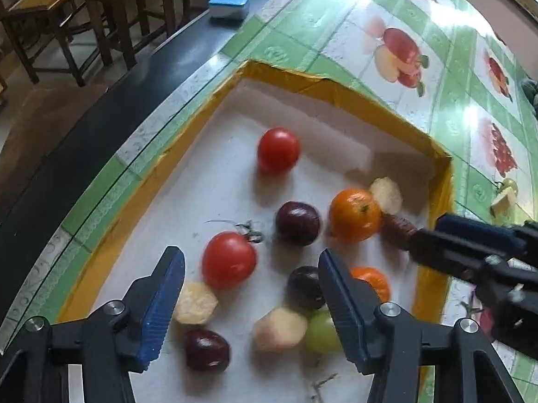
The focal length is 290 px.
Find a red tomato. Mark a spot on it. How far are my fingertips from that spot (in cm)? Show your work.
Where the fingertips would meet: pixel (249, 260), depth ≈ 13.1 cm
Red tomato: pixel (229, 256), depth ≈ 15.0 cm
Ahead = object depth − fingertip depth = 15.0 − 13.1 = 1.9 cm
Right of the fingertips ≈ -1.1 cm
Down from the fingertips ≈ 0.3 cm
Straight-line distance = √(ahead² + right² + down²) = √(1.9² + (-1.1)² + 0.3²) = 2.2 cm
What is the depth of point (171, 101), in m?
0.202
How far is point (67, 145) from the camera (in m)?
0.200
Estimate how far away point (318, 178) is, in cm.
20.9
